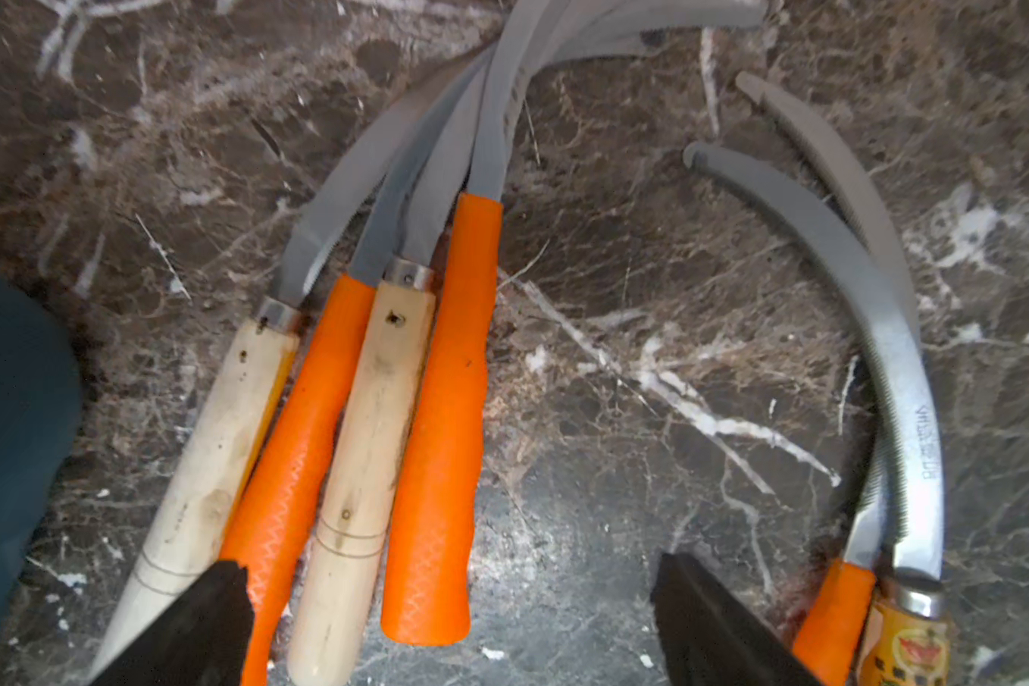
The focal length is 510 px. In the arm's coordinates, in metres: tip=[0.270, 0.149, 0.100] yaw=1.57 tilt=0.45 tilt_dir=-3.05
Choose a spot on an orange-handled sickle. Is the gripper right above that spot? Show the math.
Orange-handled sickle: pixel (433, 519)
Spot straight below the gripper: (466, 450)
Gap right in the image ≈ -0.011 m
Gap up in the image ≈ -0.022 m
Image right, in the arm's axes = (cos(yaw), sin(yaw)) = (cos(1.57), sin(1.57)) = (0.001, 1.000)
Image up, in the arm's axes = (-sin(yaw), cos(yaw)) = (-1.000, 0.001)
Move = gap right × image right + gap up × image up = -0.011 × (0.001, 1.000) + (-0.022) × (-1.000, 0.001) = (0.022, -0.011) m
New position = tip + move = (0.270, 0.149) + (0.022, -0.011) = (0.292, 0.138) m
Distance to move = √(0.022² + (-0.011)²) = 0.025 m
Lined up (within 0.02 m)? 0.025 ≥ 0.02, so no
